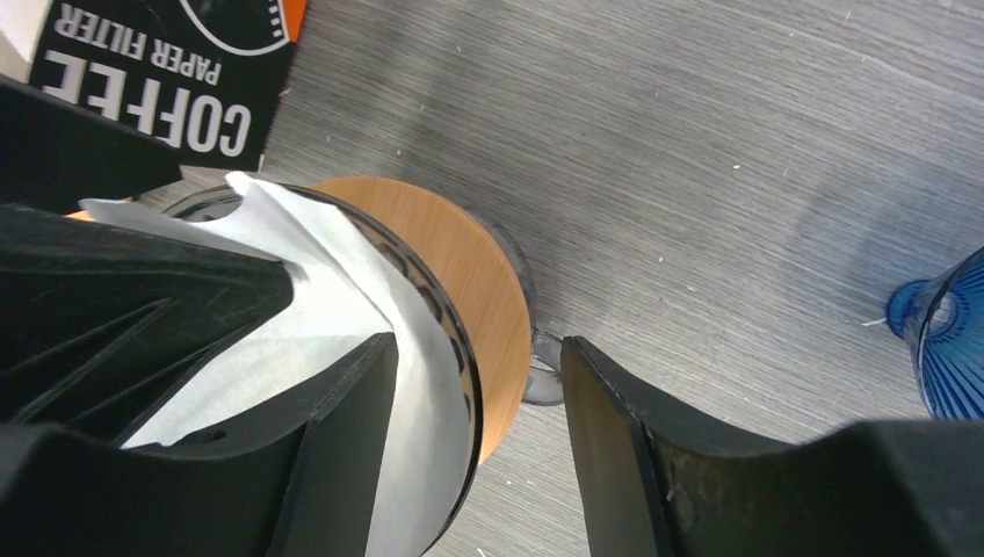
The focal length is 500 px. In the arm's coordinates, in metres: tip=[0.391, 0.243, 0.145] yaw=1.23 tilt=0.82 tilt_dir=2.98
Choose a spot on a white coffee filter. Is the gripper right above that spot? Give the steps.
White coffee filter: at (337, 290)
Where the gripper would land: (475, 345)
Offset right in the image ≈ -0.034 m
Offset up in the image ≈ 0.018 m
Image right, in the arm's axes = (cos(yaw), sin(yaw)) = (cos(1.23), sin(1.23)) = (0.334, 0.942)
Image up, in the arm's axes = (-sin(yaw), cos(yaw)) = (-0.942, 0.334)
Move = offset right × image right + offset up × image up = -0.034 × (0.334, 0.942) + 0.018 × (-0.942, 0.334) = (-0.028, -0.026) m
Target = tip + move = (0.391, 0.243) + (-0.028, -0.026) = (0.363, 0.217) m
Length of the move = √((-0.028)² + (-0.026)²) = 0.038 m
Lined up (within 0.02 m)? 0.038 ≥ 0.02, so no
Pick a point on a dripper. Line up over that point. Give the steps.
Dripper: at (431, 303)
Where the gripper would land: (475, 345)
Offset right in the image ≈ -0.004 m
Offset up in the image ≈ 0.015 m
Image right, in the arm's axes = (cos(yaw), sin(yaw)) = (cos(1.23), sin(1.23)) = (0.334, 0.942)
Image up, in the arm's axes = (-sin(yaw), cos(yaw)) = (-0.942, 0.334)
Move = offset right × image right + offset up × image up = -0.004 × (0.334, 0.942) + 0.015 × (-0.942, 0.334) = (-0.015, 0.001) m
Target = tip + move = (0.391, 0.243) + (-0.015, 0.001) = (0.376, 0.244) m
Length of the move = √((-0.015)² + 0.001²) = 0.015 m
Lined up already (within 0.02 m)? 0.015 < 0.02, so yes
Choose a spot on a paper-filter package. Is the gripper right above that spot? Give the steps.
Paper-filter package: at (174, 105)
Where the gripper would land: (475, 345)
Offset right in the image ≈ -0.149 m
Offset up in the image ≈ 0.093 m
Image right, in the arm's axes = (cos(yaw), sin(yaw)) = (cos(1.23), sin(1.23)) = (0.334, 0.942)
Image up, in the arm's axes = (-sin(yaw), cos(yaw)) = (-0.942, 0.334)
Move = offset right × image right + offset up × image up = -0.149 × (0.334, 0.942) + 0.093 × (-0.942, 0.334) = (-0.137, -0.109) m
Target = tip + move = (0.391, 0.243) + (-0.137, -0.109) = (0.254, 0.134) m
Length of the move = √((-0.137)² + (-0.109)²) = 0.175 m
Lined up (within 0.02 m)? 0.175 ≥ 0.02, so no
